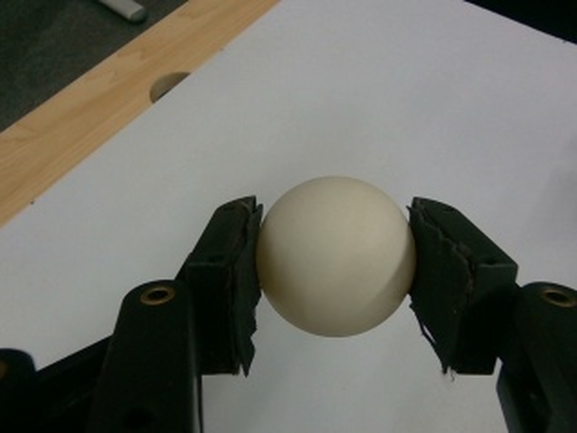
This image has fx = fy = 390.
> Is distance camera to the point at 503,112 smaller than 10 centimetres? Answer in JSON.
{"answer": false}
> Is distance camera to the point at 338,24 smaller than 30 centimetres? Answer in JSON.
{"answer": false}
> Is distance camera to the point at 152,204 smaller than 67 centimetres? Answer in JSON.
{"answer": true}
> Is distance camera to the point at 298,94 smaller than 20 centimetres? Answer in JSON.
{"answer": false}
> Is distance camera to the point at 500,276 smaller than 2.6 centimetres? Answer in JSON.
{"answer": false}
